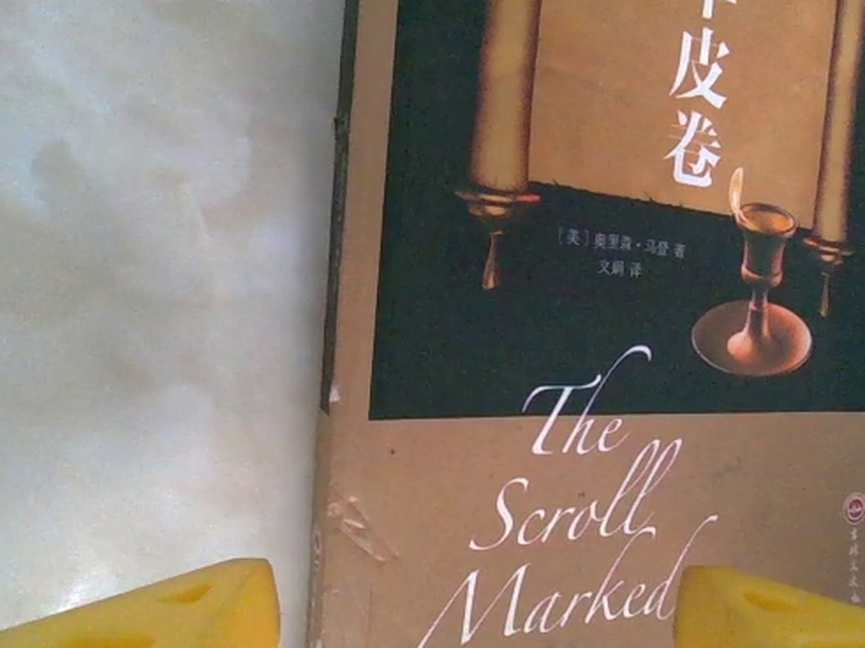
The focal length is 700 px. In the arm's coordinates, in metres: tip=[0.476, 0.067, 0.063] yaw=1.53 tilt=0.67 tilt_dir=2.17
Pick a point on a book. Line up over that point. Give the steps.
Book: pixel (624, 270)
Where the gripper would land: (380, 532)
Offset right in the image ≈ 0.051 m
Offset up in the image ≈ 0.046 m
Image right, in the arm's axes = (cos(yaw), sin(yaw)) = (cos(1.53), sin(1.53)) = (0.041, 0.999)
Image up, in the arm's axes = (-sin(yaw), cos(yaw)) = (-0.999, 0.041)
Move = offset right · image right + offset up · image up = 0.051 · (0.041, 0.999) + 0.046 · (-0.999, 0.041) = (-0.044, 0.053) m
Target = tip + move = (0.476, 0.067) + (-0.044, 0.053) = (0.432, 0.120) m
Length of the move = √((-0.044)² + 0.053²) = 0.069 m
Lined up before the move (within 0.02 m)? 0.069 ≥ 0.02, so no
